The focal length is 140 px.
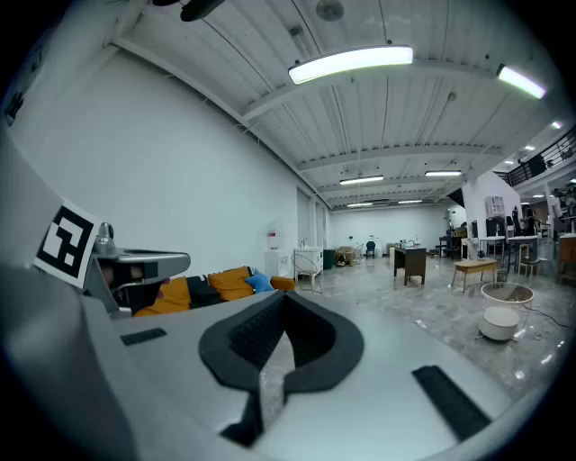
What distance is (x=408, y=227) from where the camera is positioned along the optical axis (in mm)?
4474

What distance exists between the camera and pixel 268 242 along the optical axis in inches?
88.37

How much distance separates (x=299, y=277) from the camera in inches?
124.28

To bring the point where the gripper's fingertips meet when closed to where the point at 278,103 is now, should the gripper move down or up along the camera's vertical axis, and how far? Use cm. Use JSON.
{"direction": "up", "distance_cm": 155.7}

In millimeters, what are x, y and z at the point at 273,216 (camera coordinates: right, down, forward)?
(-276, -156, 2456)

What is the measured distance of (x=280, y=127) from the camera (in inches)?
77.99

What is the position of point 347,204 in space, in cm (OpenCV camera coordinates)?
(237.5, -80.9, 513.9)

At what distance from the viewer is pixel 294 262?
3.055 meters

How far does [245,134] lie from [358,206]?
4987 mm

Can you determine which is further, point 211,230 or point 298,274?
point 298,274

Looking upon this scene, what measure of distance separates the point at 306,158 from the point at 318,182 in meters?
1.495

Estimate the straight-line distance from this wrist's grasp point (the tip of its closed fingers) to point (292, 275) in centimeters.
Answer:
303.0

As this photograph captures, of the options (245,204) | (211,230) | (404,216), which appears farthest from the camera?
(404,216)

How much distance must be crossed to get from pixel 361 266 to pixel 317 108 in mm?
4509

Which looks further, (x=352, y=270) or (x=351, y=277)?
(x=352, y=270)

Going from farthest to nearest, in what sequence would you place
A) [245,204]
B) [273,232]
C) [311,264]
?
[311,264] → [273,232] → [245,204]

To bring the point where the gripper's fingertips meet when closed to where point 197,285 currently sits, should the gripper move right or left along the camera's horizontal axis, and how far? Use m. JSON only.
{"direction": "left", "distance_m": 0.851}

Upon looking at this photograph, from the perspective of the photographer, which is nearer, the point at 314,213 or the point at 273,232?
the point at 273,232

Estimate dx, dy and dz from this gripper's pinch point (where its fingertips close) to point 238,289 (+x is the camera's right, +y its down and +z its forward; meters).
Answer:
(-0.512, 0.625, 1.200)

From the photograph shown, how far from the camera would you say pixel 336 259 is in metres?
4.791

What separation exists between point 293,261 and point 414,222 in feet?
17.259

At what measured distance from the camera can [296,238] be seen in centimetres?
326.9

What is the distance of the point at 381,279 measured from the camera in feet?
8.760

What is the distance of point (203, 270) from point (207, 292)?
29.6 cm

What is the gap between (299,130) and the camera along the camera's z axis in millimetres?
2050

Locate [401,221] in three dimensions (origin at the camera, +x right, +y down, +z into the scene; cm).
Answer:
(462.0, -16.4, 459.3)

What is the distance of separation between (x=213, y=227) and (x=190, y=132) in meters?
1.097
